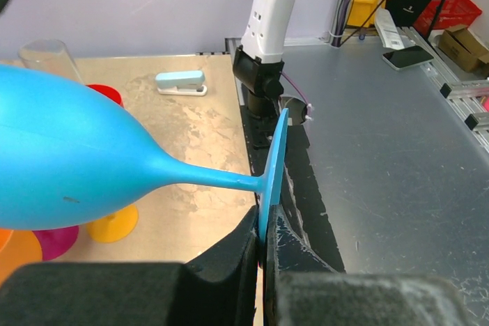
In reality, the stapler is 5 centimeters wide.
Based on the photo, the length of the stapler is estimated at 10 centimeters.
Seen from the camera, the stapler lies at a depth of 64 centimeters.
